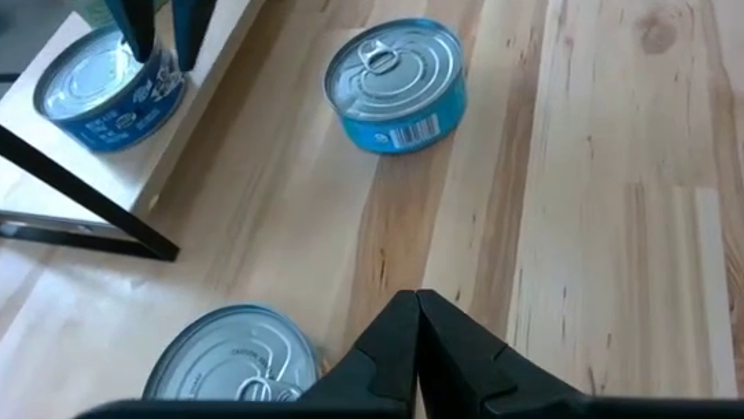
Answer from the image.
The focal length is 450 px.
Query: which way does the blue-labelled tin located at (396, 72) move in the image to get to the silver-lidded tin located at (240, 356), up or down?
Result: down
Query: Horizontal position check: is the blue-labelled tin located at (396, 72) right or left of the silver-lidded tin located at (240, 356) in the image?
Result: right
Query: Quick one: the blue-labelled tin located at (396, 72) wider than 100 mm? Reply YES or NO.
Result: NO
